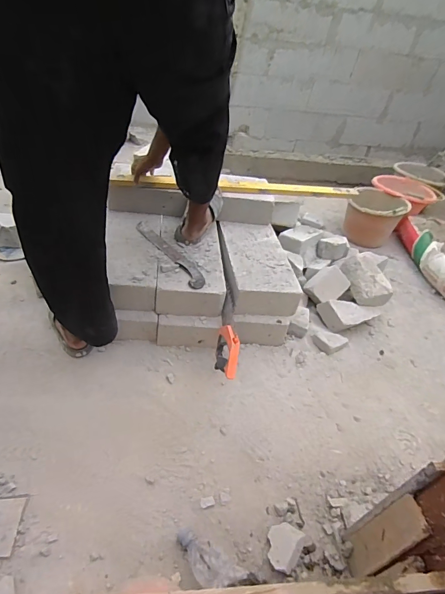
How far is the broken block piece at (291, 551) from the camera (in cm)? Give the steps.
Opposite edges: (298, 529), (273, 568)
True span ≈ 9.7 cm
Apparent span = √((298 - 273)² + (568 - 529)²) = 46 px
Focal length ≈ 360 px
Depth = focal length × true span / apparent span = 360 × 9.7 / 46 = 75.9 cm
